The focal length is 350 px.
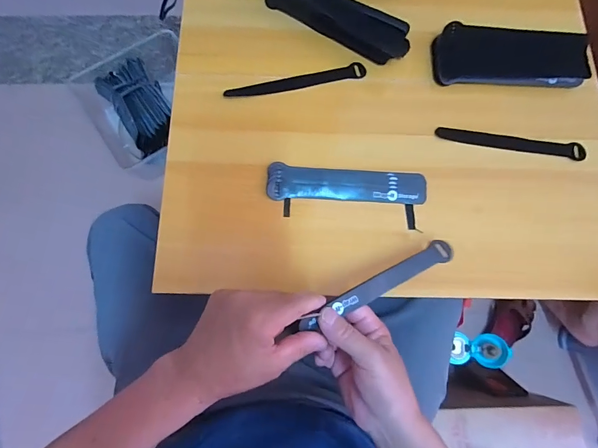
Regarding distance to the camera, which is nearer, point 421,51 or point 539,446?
point 421,51

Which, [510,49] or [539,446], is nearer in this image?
[510,49]

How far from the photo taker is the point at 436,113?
494mm

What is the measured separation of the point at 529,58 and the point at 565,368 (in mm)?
782

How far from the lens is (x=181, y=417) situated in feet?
0.948

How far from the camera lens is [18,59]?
39.66 inches

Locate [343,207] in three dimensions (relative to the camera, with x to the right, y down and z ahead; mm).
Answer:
(57, -21, 457)

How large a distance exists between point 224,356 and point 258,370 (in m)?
0.033

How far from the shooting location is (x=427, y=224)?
0.449m

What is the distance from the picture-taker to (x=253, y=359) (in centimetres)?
28.7

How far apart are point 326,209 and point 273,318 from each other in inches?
7.83

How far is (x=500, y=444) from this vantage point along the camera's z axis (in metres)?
0.638

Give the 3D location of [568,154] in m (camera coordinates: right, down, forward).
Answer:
(0.361, -0.094, 0.488)

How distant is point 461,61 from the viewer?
0.494 metres

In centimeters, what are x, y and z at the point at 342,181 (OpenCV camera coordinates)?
(5.5, -5.4, 45.6)

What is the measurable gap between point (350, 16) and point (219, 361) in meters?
0.466

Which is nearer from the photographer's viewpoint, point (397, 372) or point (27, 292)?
point (397, 372)

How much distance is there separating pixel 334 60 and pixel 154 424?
0.477m

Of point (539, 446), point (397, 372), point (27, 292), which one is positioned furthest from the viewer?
point (27, 292)

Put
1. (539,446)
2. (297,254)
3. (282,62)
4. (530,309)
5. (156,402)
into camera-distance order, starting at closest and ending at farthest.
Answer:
(156,402)
(297,254)
(282,62)
(539,446)
(530,309)

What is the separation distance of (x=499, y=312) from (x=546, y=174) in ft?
1.701

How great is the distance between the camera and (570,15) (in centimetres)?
54.3

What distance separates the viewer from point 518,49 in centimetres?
50.2
